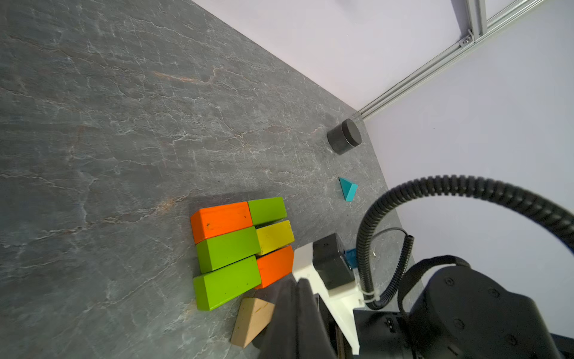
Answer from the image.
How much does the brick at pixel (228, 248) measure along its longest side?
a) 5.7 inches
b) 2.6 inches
b
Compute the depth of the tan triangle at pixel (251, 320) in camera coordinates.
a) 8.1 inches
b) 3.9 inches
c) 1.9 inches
a
